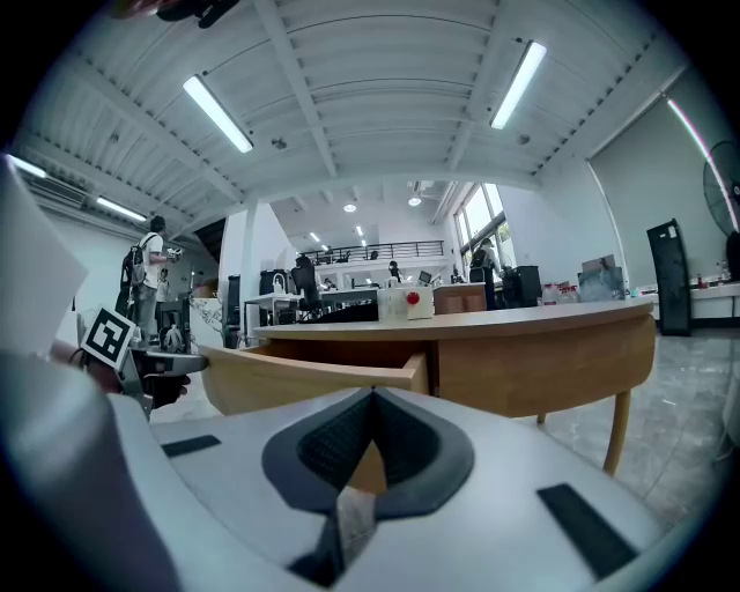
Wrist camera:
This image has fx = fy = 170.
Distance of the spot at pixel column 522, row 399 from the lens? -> 0.17 meters, roughly.
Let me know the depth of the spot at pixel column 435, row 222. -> 6.35 meters from the camera.
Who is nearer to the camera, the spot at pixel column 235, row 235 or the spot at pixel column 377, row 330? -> That would be the spot at pixel column 377, row 330.
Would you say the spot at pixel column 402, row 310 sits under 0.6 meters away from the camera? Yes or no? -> Yes
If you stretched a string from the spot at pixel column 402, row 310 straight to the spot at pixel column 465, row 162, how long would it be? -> ~3.50 meters
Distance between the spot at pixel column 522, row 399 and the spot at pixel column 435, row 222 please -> Approximately 7.27 meters.
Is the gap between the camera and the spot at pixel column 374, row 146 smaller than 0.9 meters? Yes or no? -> No
